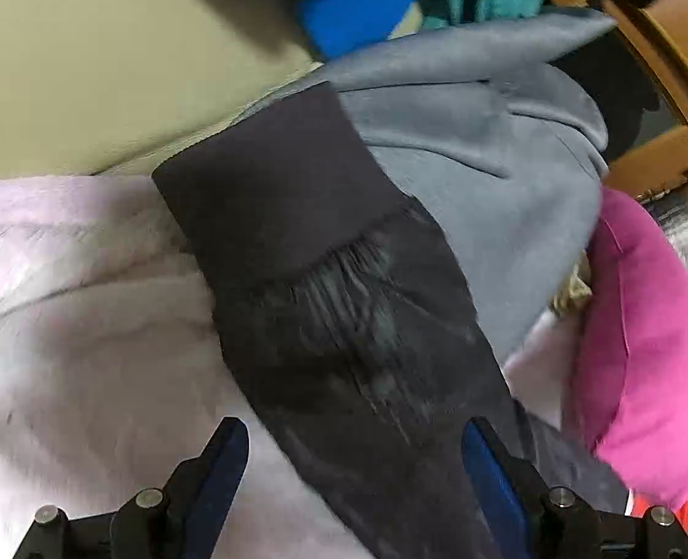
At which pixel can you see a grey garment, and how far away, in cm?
(476, 150), 23.4 cm

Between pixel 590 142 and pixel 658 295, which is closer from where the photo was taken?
pixel 658 295

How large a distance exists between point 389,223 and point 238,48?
0.119 m

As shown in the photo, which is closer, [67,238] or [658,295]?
[67,238]

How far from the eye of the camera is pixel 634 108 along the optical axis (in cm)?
44.2

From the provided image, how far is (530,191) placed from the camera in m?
0.266

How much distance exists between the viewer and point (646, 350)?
0.227m

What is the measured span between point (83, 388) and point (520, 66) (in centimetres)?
33.9

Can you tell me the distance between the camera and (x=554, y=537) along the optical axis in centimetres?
5.5

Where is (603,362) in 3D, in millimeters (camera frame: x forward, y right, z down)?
(258, 218, 63)

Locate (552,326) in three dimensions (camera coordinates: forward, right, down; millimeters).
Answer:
(336, 209, 42)

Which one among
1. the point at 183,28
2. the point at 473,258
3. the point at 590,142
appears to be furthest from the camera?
the point at 590,142

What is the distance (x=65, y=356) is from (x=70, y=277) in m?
0.032

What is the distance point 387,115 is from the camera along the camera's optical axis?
0.204 meters

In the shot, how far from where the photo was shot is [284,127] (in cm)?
16.6

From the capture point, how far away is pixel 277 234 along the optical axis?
0.525 ft

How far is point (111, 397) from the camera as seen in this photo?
11.6 centimetres

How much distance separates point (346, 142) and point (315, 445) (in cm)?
14.2
